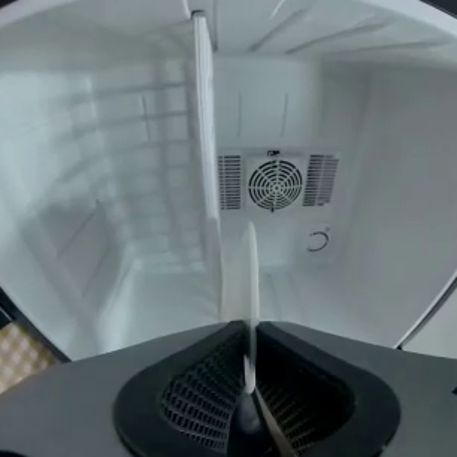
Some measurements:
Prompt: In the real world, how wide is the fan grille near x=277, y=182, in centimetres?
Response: 8.1 centimetres

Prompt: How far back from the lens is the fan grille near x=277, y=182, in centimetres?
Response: 32.0 centimetres

